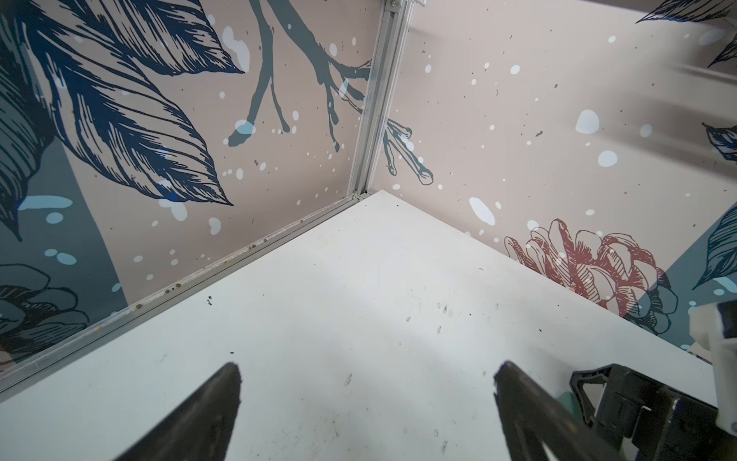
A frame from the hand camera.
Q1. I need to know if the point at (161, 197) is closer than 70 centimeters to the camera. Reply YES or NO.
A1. YES

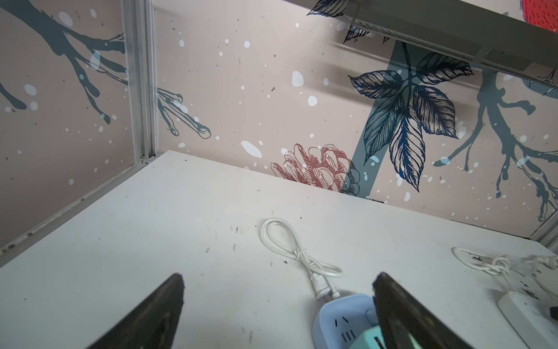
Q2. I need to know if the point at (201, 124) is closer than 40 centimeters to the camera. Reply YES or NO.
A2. NO

